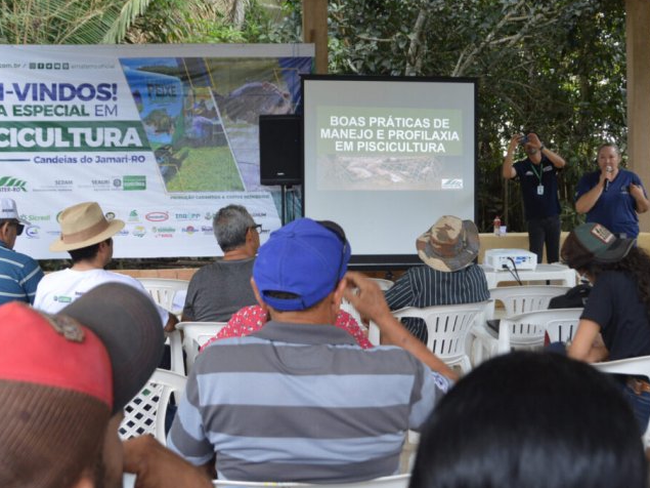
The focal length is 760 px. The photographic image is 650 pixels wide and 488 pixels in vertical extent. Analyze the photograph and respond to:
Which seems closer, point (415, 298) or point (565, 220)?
point (415, 298)

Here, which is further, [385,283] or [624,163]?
[624,163]

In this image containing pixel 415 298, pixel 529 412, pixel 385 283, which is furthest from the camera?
pixel 385 283

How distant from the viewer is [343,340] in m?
1.59

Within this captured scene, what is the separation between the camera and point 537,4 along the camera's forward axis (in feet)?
31.6

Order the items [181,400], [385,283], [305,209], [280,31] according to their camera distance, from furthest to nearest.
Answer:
[280,31]
[305,209]
[385,283]
[181,400]

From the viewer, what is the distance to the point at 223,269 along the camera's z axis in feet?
10.5

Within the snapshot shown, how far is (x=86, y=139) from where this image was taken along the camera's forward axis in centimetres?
657

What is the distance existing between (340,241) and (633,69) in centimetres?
644

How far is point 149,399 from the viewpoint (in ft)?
7.78

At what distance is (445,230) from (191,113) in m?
3.83

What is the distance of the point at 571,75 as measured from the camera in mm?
10529

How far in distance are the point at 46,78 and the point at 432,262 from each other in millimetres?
4526

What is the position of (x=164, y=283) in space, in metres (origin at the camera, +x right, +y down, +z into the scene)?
(-0.91, 0.22, 4.24)

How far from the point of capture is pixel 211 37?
11.0 metres

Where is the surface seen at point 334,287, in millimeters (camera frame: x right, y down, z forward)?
(20, 99, 1724)

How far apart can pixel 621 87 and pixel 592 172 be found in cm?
439

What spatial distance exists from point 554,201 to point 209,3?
6.88 metres

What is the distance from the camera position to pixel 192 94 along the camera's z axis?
6701 millimetres

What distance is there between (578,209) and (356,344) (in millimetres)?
5043

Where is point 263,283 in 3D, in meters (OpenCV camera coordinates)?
(-0.14, 0.09, 1.68)

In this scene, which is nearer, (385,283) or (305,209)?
(385,283)

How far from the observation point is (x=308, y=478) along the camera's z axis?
1.53m
